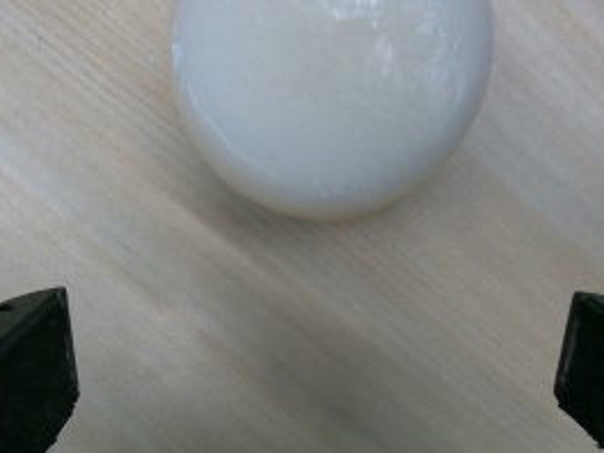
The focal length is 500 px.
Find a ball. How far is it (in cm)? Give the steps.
Pixel: (332, 97)
Edges: (179, 109), (477, 109)
Apparent span = 477 - 179 = 298 px
Real span ~ 6.0 cm
Distance = focal length * real span / apparent span = 500 * 6.0 / 298 = 10.1 cm
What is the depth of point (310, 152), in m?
0.097
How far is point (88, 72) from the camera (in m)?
0.132
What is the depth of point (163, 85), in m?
0.132
